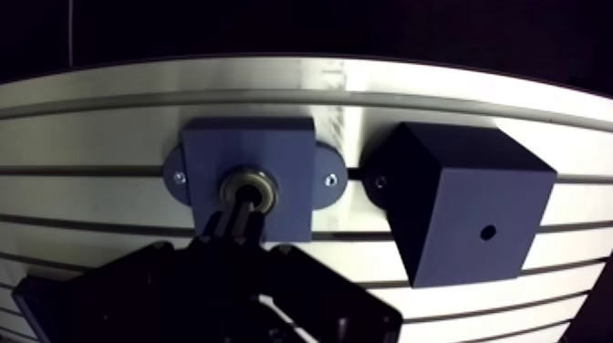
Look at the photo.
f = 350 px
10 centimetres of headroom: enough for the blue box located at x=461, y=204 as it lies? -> yes
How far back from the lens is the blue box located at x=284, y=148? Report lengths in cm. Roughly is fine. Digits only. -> 19
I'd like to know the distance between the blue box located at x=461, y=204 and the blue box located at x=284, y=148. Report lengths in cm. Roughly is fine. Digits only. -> 10
